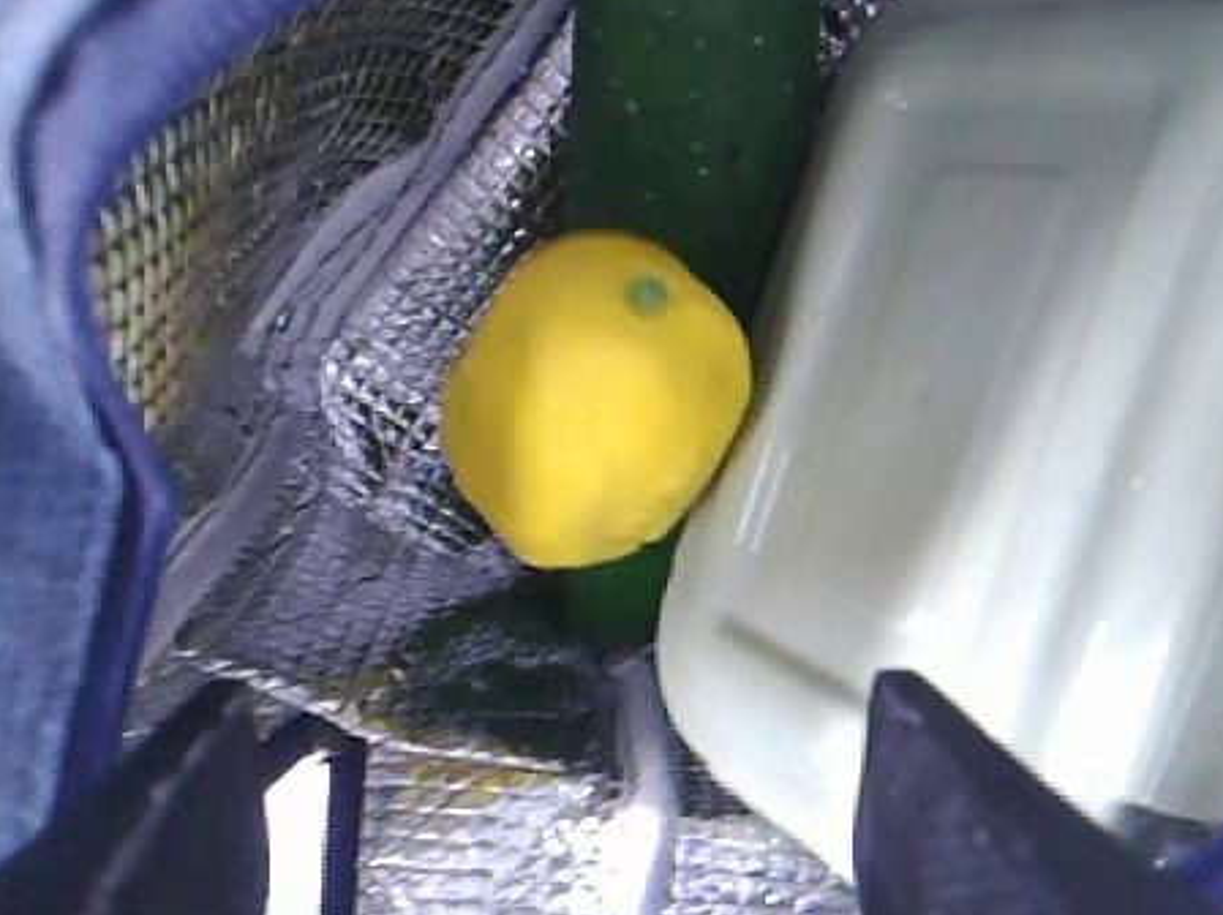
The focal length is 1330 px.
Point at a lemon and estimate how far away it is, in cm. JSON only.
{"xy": [592, 401], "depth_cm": 20.4}
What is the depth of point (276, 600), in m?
0.242
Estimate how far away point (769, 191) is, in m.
0.215
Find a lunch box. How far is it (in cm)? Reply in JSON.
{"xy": [1050, 401], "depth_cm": 17.1}
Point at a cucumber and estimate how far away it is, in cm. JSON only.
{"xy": [695, 44], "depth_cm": 20.8}
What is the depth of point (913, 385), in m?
0.188
